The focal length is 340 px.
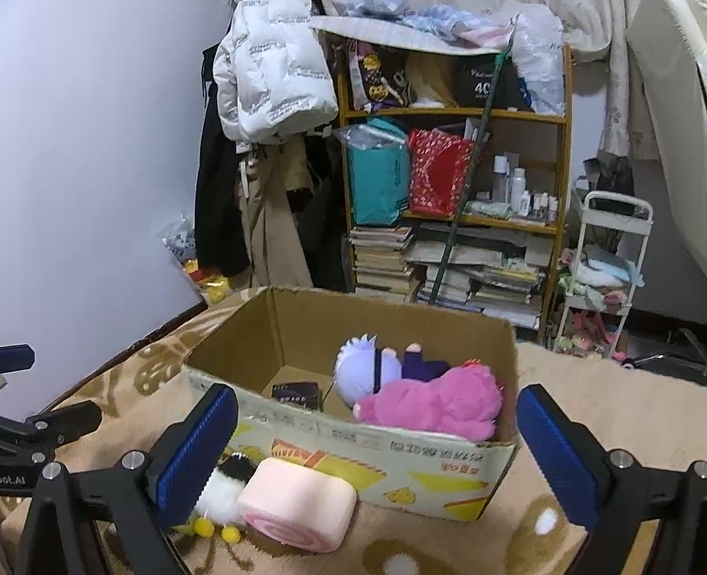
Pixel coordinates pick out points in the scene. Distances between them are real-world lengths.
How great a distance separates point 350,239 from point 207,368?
90.0cm

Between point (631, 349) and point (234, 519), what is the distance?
131.1 cm

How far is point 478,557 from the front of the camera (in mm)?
185

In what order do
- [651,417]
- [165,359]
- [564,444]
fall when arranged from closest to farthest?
[564,444]
[651,417]
[165,359]

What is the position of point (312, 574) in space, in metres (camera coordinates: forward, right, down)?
(0.188, -0.036, 0.216)

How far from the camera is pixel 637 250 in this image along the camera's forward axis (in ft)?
2.700

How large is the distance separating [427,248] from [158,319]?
105.8cm

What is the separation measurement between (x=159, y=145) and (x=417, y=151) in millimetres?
920

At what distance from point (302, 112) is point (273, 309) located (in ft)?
1.885

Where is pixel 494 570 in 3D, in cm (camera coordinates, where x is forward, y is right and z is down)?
(17.2, 10.1, 21.3)

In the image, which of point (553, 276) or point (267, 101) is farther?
point (553, 276)

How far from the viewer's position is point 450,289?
108.8cm

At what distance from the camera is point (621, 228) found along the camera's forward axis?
2.012ft

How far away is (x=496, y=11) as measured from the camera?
852 mm

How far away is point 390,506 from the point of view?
22.7 cm

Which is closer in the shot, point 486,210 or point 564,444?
point 564,444

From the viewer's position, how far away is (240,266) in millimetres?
1141

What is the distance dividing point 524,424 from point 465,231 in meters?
1.012

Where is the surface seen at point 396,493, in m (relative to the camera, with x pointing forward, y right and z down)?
(0.213, 0.029, 0.150)

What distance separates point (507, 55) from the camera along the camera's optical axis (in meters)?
0.699

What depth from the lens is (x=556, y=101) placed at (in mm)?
695

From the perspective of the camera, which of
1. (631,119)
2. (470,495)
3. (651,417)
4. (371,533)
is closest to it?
(470,495)

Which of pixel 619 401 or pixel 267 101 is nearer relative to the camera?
pixel 619 401
